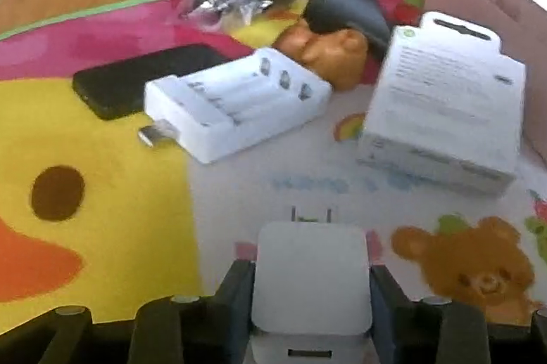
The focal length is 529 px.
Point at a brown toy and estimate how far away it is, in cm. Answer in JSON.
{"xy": [330, 50], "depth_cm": 27.0}
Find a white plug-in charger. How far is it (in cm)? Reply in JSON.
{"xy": [309, 292], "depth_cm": 12.9}
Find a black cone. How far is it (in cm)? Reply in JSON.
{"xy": [348, 8], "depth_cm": 30.5}
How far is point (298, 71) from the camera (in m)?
0.26
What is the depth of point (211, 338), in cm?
9.4
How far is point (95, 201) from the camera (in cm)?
18.8
